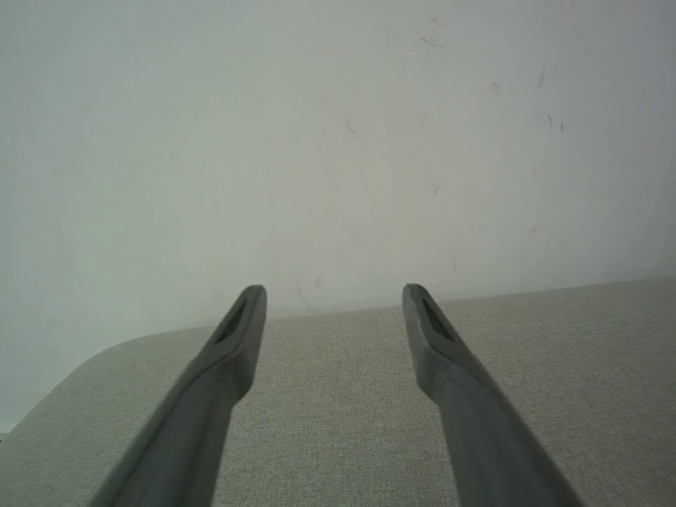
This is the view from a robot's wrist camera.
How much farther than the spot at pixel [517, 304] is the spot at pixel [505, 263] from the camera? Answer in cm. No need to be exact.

The gap is 20 cm.

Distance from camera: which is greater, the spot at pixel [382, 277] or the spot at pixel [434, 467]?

The spot at pixel [382, 277] is more distant.

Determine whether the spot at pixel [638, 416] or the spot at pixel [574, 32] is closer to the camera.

The nearer one is the spot at pixel [638, 416].

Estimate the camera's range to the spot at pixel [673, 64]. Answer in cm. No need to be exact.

Looks like 44 cm.

